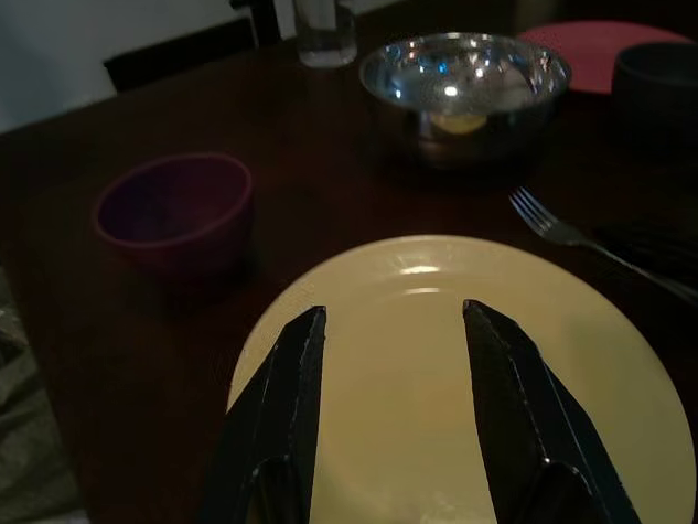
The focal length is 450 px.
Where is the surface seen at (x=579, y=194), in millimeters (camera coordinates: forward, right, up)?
(336, 173, 51)

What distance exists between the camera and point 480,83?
0.396 metres

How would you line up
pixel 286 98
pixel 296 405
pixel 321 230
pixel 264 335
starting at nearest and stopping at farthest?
pixel 296 405
pixel 264 335
pixel 321 230
pixel 286 98

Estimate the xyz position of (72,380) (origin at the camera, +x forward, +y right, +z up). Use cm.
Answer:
(26.6, -16.2, -6.9)

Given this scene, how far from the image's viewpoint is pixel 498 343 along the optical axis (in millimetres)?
84

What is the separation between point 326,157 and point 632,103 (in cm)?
26.2

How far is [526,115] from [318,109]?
0.744 feet

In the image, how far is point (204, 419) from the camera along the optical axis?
23.8 cm

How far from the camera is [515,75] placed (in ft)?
1.253

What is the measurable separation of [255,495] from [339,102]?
46.0cm

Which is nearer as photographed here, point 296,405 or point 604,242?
point 296,405

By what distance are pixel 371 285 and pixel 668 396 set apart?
15.9 centimetres

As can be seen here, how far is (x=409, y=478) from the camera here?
20.0cm

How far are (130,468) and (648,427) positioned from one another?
24.7 centimetres

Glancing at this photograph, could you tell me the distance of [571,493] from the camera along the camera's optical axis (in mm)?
66

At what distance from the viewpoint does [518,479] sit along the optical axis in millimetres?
71

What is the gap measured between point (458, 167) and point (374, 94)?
0.087 meters

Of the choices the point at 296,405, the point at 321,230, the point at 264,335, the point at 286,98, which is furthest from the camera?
the point at 286,98

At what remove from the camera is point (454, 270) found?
28.0 centimetres

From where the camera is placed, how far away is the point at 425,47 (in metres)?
0.407

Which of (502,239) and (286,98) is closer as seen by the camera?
(502,239)

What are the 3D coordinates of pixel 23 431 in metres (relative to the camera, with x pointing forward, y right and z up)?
(0.600, -0.428, -0.223)

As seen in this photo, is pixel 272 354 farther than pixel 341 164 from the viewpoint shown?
No
